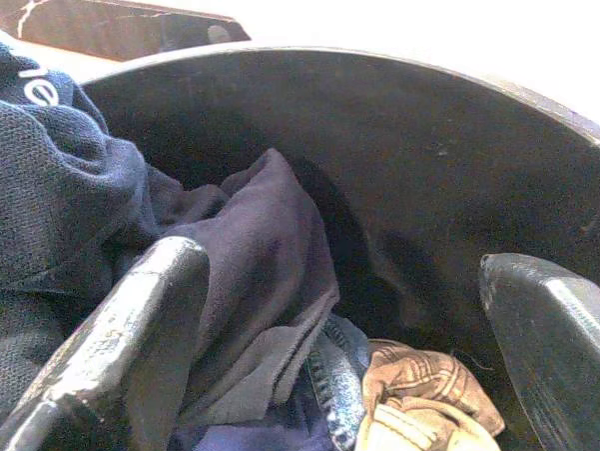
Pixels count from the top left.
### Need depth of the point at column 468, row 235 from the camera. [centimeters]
approx. 21.6cm

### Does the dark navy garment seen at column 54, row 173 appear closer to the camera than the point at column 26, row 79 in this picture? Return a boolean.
true

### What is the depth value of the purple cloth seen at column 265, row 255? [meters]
approx. 0.174m

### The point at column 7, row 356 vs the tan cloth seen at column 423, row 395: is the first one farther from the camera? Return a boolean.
false

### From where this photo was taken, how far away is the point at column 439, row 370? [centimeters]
approx. 20.8cm

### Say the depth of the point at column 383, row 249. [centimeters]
approx. 26.2cm

